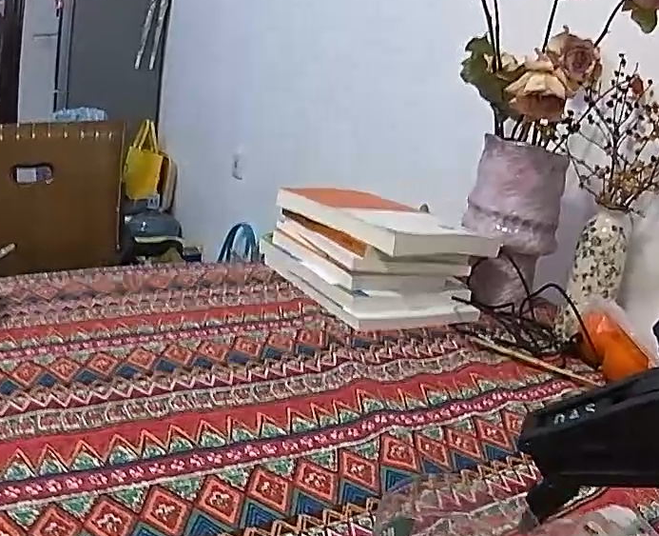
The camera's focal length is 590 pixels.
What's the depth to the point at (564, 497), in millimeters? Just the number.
241

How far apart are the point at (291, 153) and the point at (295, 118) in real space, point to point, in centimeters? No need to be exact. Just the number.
11

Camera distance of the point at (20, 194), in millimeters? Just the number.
1077

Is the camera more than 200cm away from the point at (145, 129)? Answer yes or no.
Yes

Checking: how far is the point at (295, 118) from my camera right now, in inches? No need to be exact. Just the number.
67

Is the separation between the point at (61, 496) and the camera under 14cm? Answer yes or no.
No

